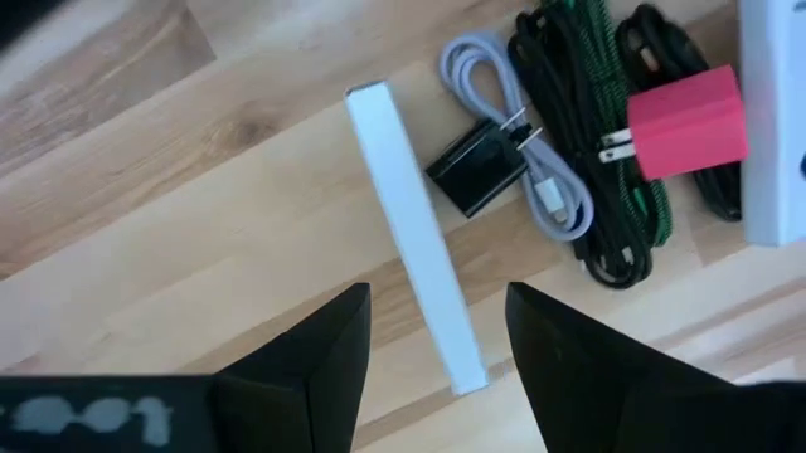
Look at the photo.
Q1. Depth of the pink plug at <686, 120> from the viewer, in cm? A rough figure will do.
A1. 16 cm

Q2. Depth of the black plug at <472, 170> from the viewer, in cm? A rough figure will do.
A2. 19 cm

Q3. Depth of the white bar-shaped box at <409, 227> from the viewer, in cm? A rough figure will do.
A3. 14 cm

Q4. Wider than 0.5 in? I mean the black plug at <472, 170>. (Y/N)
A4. Y

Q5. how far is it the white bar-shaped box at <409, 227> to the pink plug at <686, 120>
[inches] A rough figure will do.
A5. 5 in

